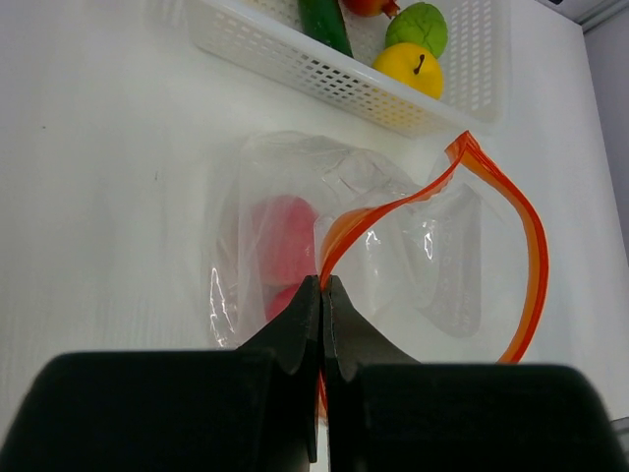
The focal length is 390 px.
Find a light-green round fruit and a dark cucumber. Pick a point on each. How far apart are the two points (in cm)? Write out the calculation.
Light-green round fruit: at (420, 25), depth ≈ 41.6 cm
Dark cucumber: at (321, 17), depth ≈ 37.6 cm
Gap in the image plane ≈ 10.9 cm
Depth gap = 41.6 - 37.6 = 4.0 cm
Total distance = √(gap in the image plane² + depth gap²) = √(10.9² + 4.0²) = 11.6 cm
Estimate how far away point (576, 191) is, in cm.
61.6
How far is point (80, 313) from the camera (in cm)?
27.7
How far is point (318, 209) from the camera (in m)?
0.384
